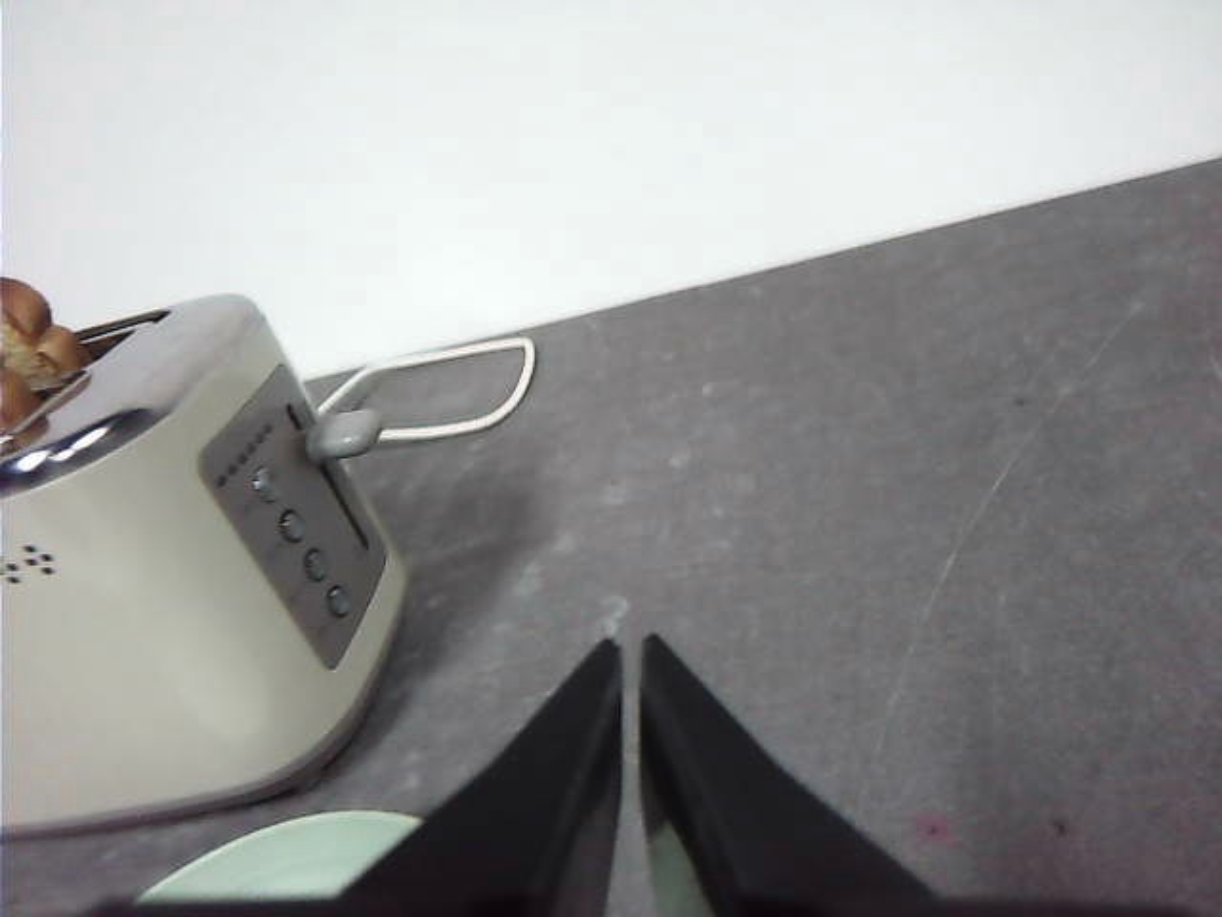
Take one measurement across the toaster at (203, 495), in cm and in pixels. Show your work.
Real span ≈ 21.4 cm
Opposite edges: (203, 298), (203, 807)
Span in the image = 807 - 298 = 509 px
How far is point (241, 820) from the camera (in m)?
0.367
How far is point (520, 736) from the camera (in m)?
0.092
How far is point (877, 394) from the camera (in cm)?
51.2
